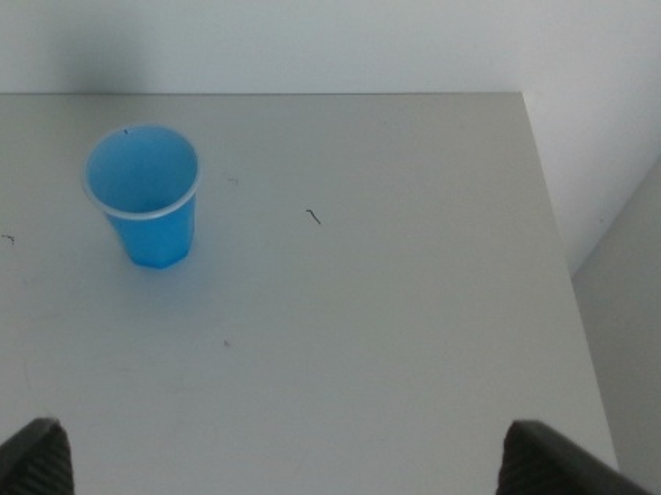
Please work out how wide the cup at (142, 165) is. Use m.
It's about 0.064 m across.
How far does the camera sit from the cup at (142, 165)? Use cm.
The camera is 45.5 cm from the cup at (142, 165).
